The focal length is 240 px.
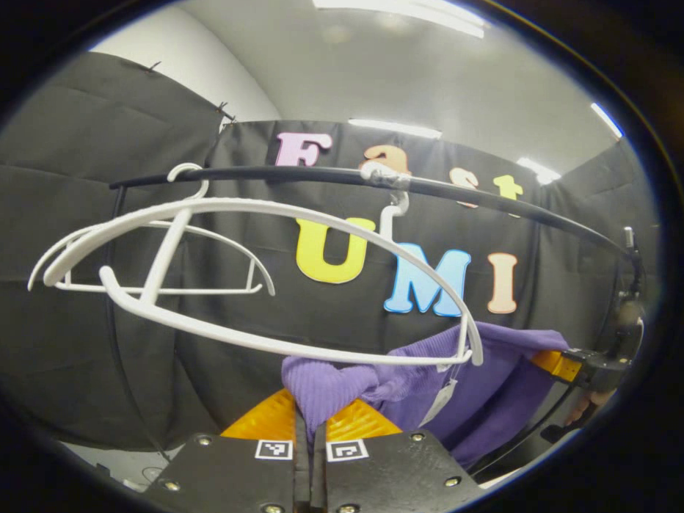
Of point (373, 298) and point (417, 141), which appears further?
point (417, 141)

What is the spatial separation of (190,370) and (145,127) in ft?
4.085

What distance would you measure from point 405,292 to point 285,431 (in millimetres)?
858

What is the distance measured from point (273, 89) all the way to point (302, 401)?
3136 mm

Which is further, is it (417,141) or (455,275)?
(417,141)

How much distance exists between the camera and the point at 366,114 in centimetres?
248.6

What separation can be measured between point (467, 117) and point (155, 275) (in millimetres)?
3181

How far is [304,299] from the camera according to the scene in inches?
34.65

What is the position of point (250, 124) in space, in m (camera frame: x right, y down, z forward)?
(-0.480, -0.865, 1.055)

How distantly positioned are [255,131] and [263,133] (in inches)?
2.20

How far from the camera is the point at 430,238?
93.9cm

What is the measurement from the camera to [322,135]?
1.040 metres

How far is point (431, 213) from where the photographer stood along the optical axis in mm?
968

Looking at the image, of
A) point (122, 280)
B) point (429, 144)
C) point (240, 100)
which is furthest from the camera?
point (240, 100)

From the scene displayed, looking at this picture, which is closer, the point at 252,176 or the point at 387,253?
the point at 252,176

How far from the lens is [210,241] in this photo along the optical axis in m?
0.875

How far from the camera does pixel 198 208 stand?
108 millimetres

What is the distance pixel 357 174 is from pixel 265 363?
86.6 centimetres

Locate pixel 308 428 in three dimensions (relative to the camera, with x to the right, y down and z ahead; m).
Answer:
(-0.011, 0.086, 0.076)

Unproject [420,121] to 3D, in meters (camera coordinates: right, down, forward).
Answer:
(1.083, -1.938, 2.402)

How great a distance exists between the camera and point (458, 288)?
879 millimetres

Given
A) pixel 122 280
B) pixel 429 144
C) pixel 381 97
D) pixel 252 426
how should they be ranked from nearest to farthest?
pixel 252 426 → pixel 122 280 → pixel 429 144 → pixel 381 97

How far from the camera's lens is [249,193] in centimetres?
97.0
